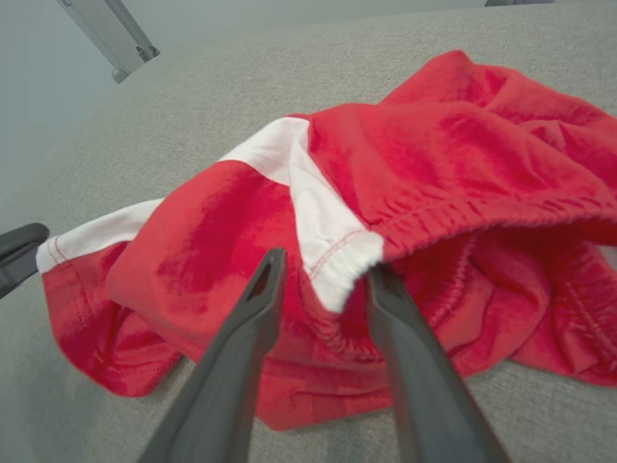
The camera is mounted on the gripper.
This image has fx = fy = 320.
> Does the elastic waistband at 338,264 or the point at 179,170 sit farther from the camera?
the point at 179,170
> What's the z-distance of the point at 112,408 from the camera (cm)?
about 17.9 cm
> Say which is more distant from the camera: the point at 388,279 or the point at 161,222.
the point at 161,222
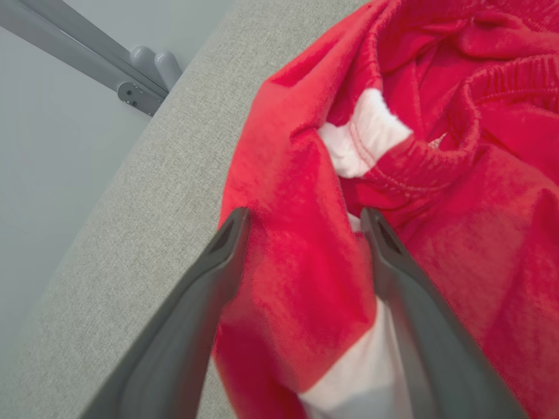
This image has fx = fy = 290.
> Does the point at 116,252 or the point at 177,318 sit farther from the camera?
the point at 116,252
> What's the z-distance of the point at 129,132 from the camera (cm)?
about 54.0 cm
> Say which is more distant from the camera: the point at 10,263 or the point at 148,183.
the point at 10,263
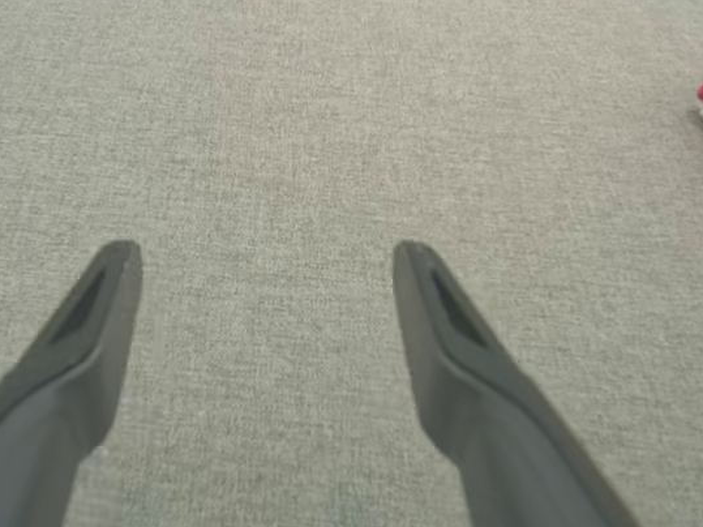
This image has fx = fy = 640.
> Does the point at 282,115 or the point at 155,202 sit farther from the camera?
the point at 282,115
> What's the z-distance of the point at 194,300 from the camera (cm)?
about 17.4 cm
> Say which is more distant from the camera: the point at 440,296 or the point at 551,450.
the point at 440,296
